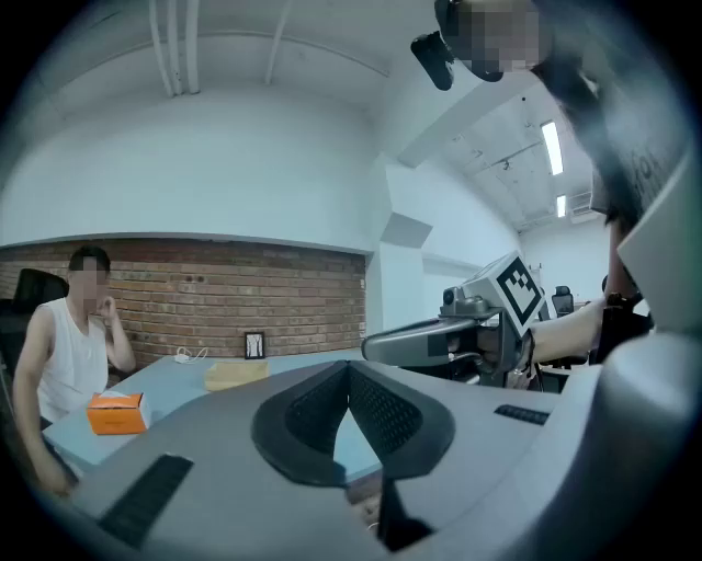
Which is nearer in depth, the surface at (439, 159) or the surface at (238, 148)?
the surface at (238, 148)
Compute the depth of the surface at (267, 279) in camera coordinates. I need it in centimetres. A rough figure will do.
93 centimeters
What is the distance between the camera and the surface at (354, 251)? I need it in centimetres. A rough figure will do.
111 centimeters
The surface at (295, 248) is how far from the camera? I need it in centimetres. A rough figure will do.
103 centimeters
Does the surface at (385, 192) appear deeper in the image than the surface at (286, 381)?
yes
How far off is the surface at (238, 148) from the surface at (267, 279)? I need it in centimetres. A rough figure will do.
91 centimeters
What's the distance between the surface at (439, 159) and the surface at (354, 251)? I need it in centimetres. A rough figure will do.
216 centimeters
